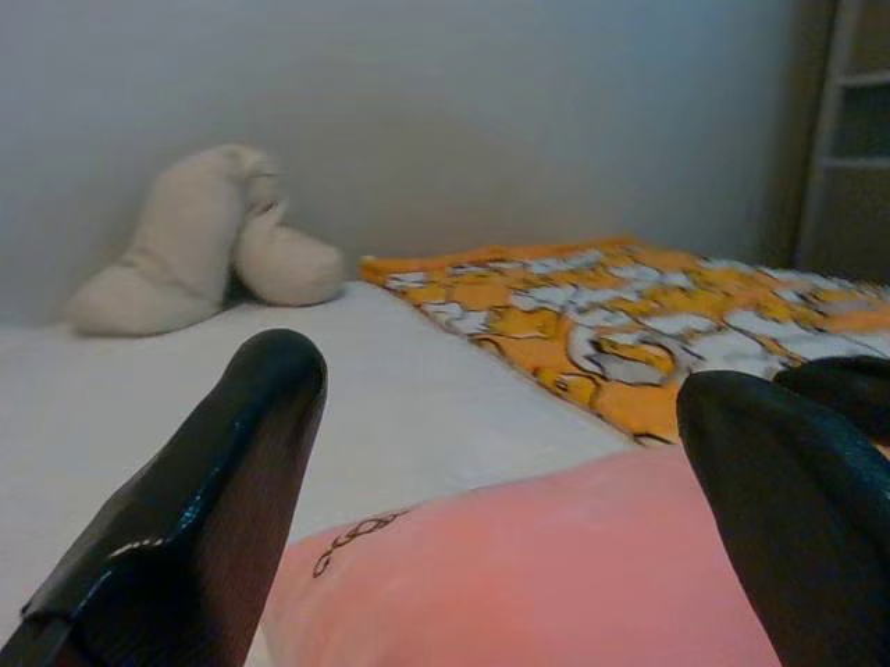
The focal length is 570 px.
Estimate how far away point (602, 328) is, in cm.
86.1
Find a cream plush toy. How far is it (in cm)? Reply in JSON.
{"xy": [212, 218], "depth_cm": 96.3}
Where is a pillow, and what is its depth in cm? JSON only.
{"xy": [594, 563], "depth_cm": 21.6}
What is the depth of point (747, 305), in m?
0.95
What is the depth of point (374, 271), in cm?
120.7
